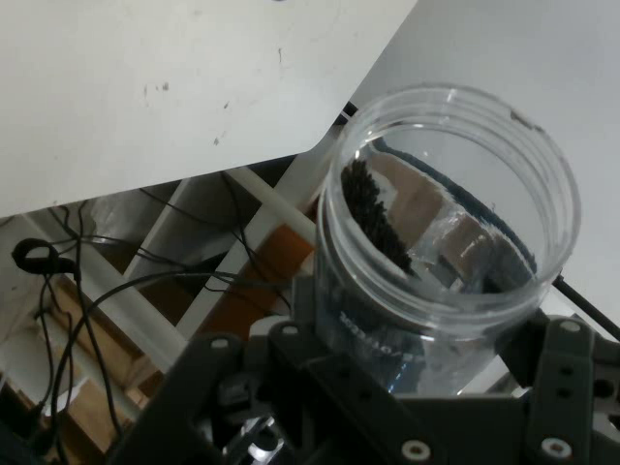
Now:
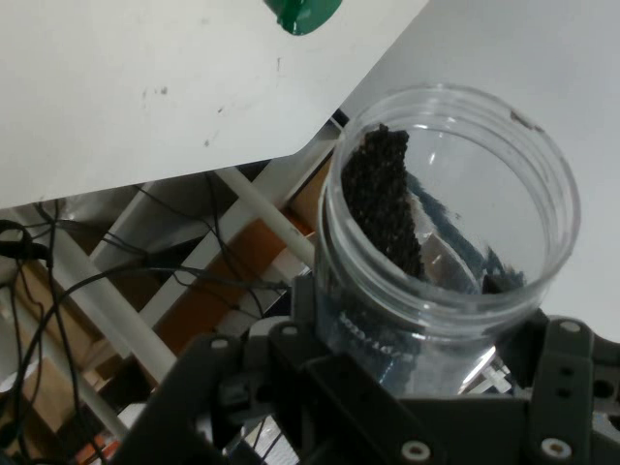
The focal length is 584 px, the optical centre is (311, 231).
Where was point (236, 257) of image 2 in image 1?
[266, 263]
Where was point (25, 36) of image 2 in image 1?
[14, 35]
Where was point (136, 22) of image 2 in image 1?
[125, 17]
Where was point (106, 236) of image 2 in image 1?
[138, 251]
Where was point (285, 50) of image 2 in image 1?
[285, 39]
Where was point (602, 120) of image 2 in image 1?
out of view
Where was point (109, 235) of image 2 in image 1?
[142, 250]
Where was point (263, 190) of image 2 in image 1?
[286, 194]
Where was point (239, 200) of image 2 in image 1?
[263, 206]
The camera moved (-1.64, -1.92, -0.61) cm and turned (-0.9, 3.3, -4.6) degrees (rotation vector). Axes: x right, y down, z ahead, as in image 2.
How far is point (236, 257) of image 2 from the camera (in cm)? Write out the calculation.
Same point in image 1: (266, 263)
Lens distortion: small
Corrected for the turn = (266, 263) rotated by (0.9, -3.3, 4.6) degrees = (230, 249)
Disparity in y = 249 - 257 = -8 px, too small to triangulate
Depth: about 135.2 cm
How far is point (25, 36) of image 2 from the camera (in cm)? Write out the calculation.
Same point in image 1: (14, 35)
Lens distortion: small
Corrected for the turn = (14, 35) rotated by (0.9, -3.3, 4.6) degrees = (-14, -7)
Disparity in y = -7 - 36 = -43 px
Pixels from centre = -7 - 231 = -238 px
Depth = (focal length * move down - pixels from centre * move ahead) / disparity = (584 * (-1.92) - (-238) * (-0.61)) / (-43) = (-1121.28 - 145.18) / (-43) = -1266.46 / (-43) = 29.5 cm
